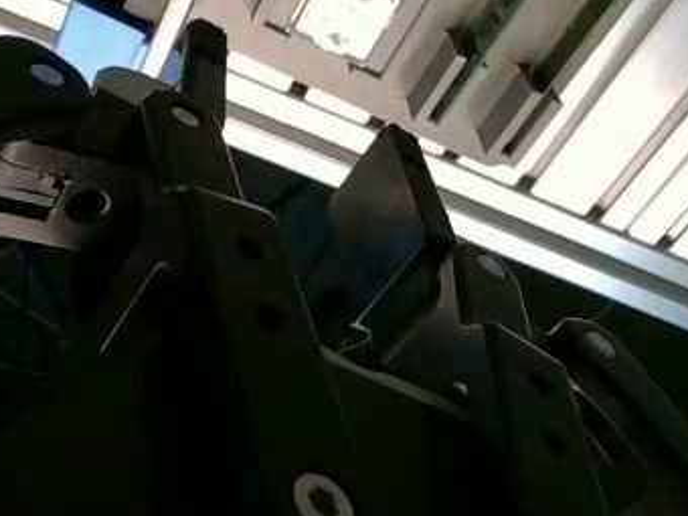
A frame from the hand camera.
Prompt: Point <71, 266> or point <29, 27>, farther from camera?
Response: Point <29, 27>

Prompt: Who is nearer to the camera, point <488, 393> or point <559, 306>?
Response: Point <488, 393>

Prompt: Point <71, 266> and point <575, 334>: distance?
Response: 7.3 centimeters

Prompt: How far from the camera would you say point <575, 334> is?
Response: 12.4 centimeters

Prompt: i need the depth for point <13, 342>
Response: 153.2 centimeters

Prompt: How far does the camera sit from point <432, 235>?
Response: 12.9 centimeters

